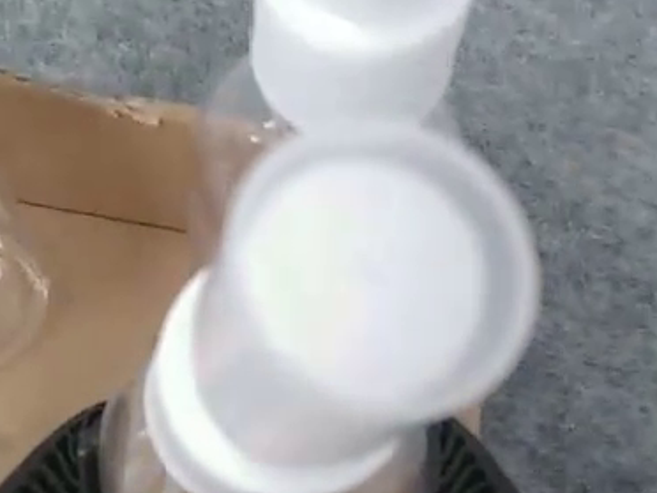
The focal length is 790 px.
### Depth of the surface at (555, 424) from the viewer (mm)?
244

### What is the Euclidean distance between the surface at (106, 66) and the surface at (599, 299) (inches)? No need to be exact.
8

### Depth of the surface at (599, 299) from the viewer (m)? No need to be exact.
0.26

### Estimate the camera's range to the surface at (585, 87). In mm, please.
298

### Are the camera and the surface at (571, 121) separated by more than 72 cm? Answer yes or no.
no

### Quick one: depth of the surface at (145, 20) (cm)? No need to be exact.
31

